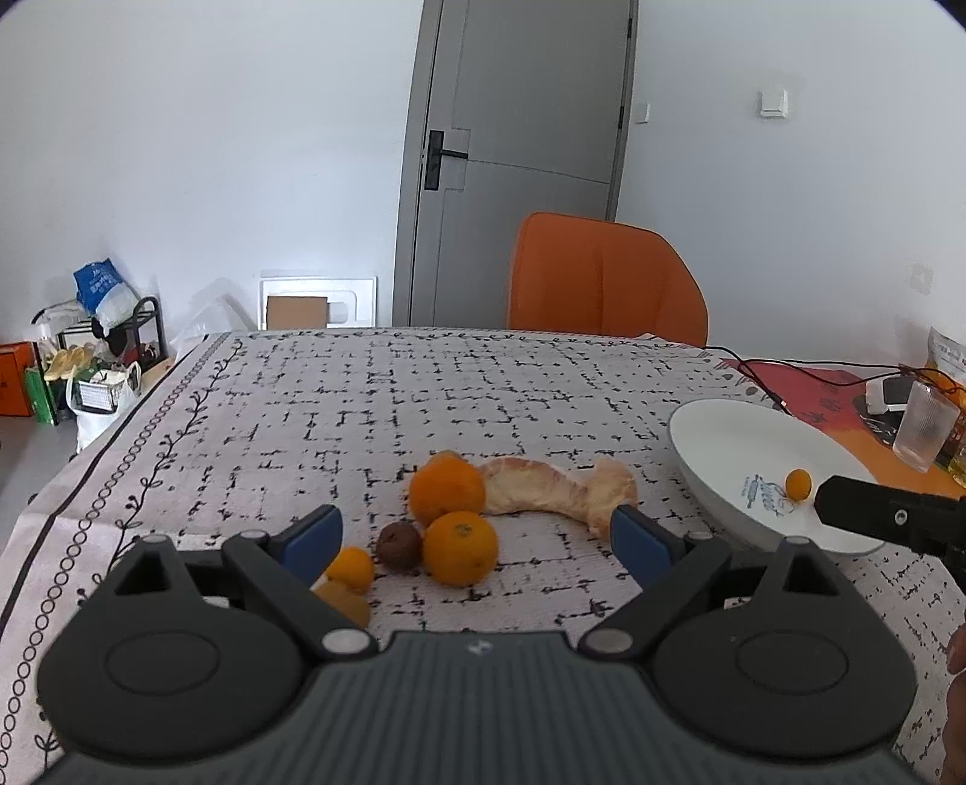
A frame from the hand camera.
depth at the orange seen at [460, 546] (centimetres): 20.6
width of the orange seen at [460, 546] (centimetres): 3.7
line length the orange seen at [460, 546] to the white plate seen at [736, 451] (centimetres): 26.8
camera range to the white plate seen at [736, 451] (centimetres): 34.1
